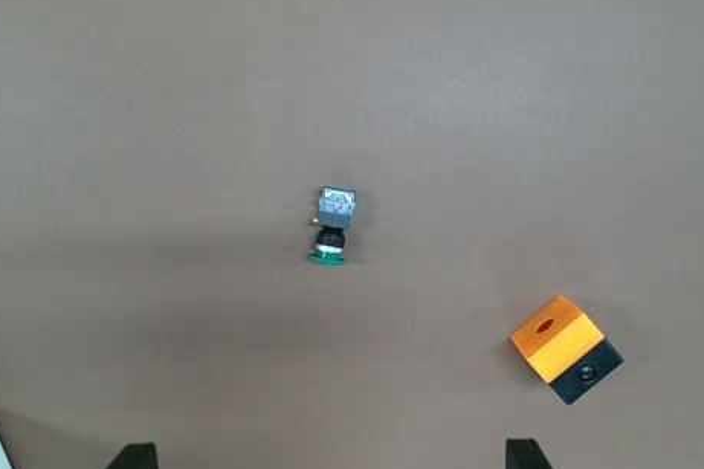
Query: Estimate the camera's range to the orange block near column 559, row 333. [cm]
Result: 56.7
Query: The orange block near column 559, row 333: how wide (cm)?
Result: 7.0
